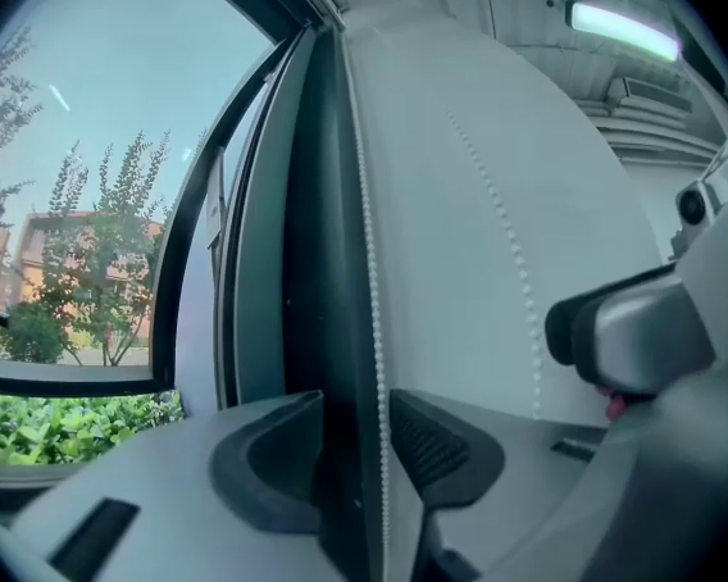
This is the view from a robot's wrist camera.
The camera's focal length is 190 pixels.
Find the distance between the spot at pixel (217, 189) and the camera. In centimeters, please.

It's 17.1 cm away.

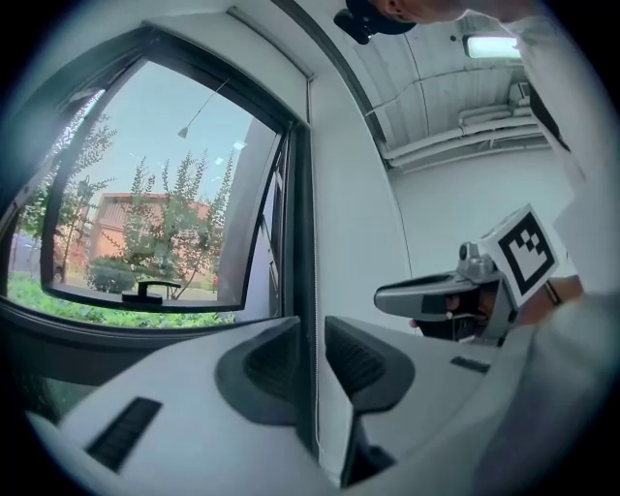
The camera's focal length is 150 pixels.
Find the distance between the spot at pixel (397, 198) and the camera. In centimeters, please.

It's 165.0 cm away.

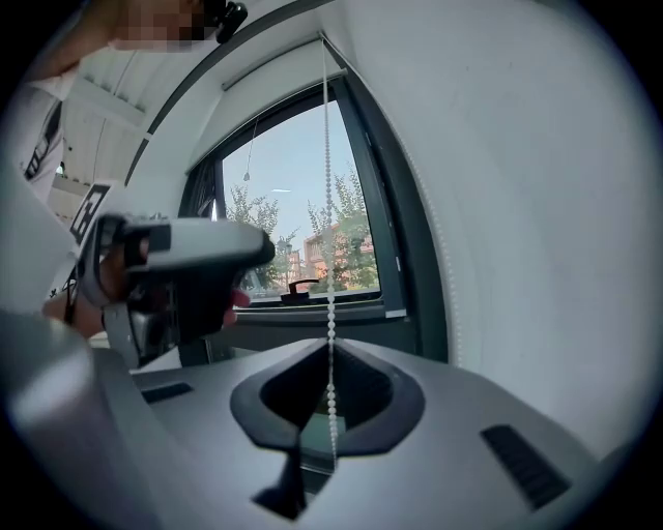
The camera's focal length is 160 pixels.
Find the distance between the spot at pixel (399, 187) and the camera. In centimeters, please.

It's 21.8 cm away.

